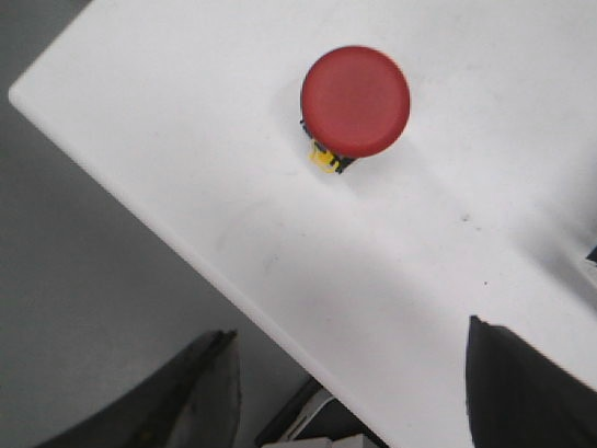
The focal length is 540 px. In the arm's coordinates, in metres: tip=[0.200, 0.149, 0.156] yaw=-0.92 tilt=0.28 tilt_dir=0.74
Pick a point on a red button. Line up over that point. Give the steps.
Red button: at (354, 88)
Going straight down, the gripper lands at: (350, 283)
Gap right in the picture ~ -0.002 m
Gap up in the picture ~ 0.080 m
Picture right, in the arm's axes = (cos(yaw), sin(yaw)) = (cos(-0.92), sin(-0.92)) = (0.606, -0.796)
Picture up, in the arm's axes = (-sin(yaw), cos(yaw)) = (0.796, 0.606)
Move = gap right * picture right + gap up * picture up = -0.002 * (0.606, -0.796) + 0.080 * (0.796, 0.606) = (0.062, 0.050) m
New position = tip + move = (0.200, 0.149) + (0.062, 0.050) = (0.262, 0.199) m
Distance to move = sqrt(0.062**2 + 0.050**2) = 0.080 m
Already lined up (within 0.02 m)? 0.080 >= 0.02, so no
